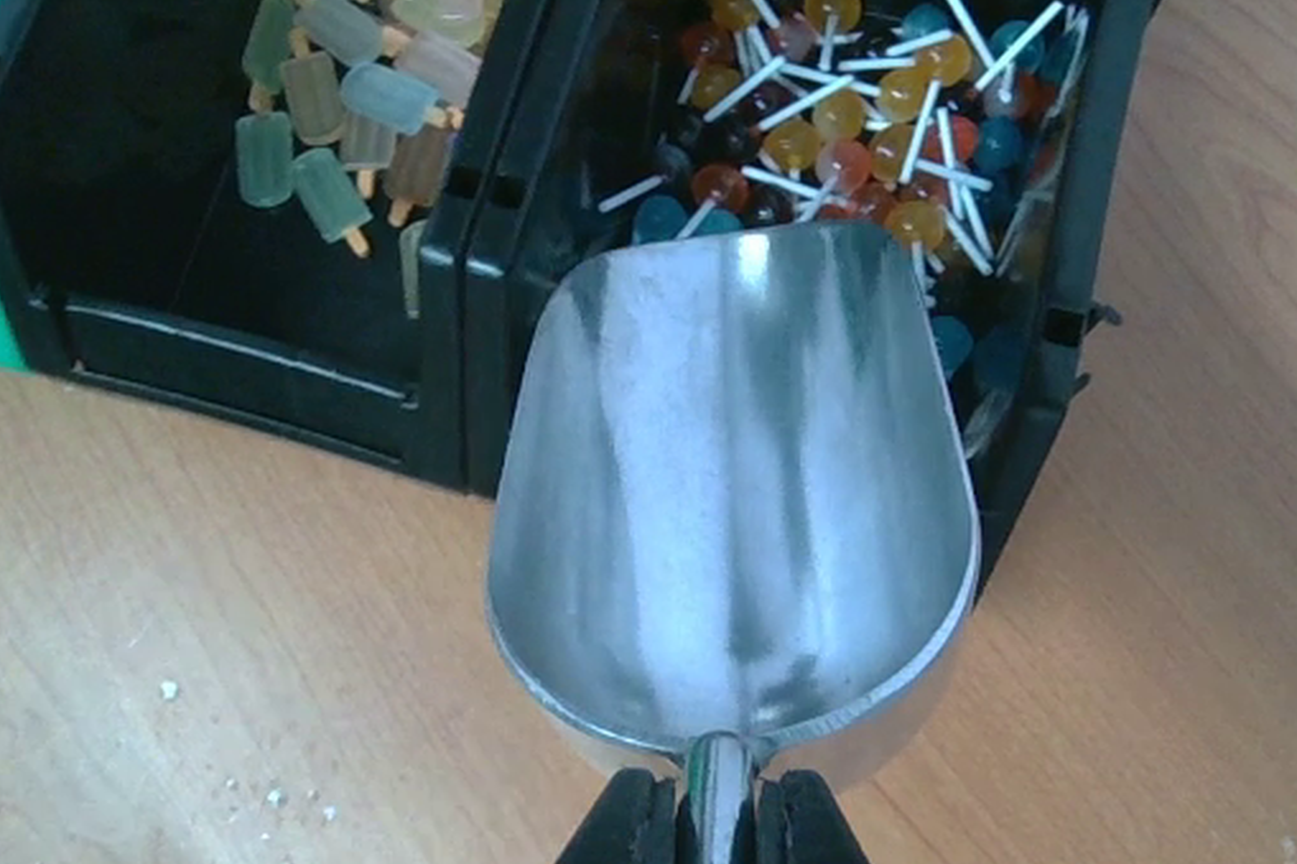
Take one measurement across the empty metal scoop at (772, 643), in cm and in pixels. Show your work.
Real size ~ 4.8 cm
Edges: (544, 701), (971, 594)
Size in pixels = sqrt((971 - 544)**2 + (701 - 594)**2) = 440 px
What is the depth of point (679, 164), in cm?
26.9
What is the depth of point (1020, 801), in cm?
24.6
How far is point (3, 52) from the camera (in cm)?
21.6
